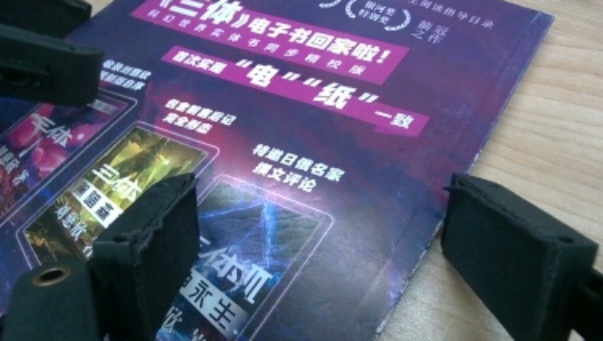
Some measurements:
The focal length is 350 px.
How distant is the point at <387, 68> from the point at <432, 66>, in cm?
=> about 1.6 centimeters
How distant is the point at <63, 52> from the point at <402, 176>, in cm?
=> about 12.6 centimeters
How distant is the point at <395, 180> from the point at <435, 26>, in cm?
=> about 7.5 centimeters
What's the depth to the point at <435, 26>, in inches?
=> about 5.6 inches
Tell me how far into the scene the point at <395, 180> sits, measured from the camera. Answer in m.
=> about 0.109 meters
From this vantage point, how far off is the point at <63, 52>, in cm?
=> about 12.2 centimeters
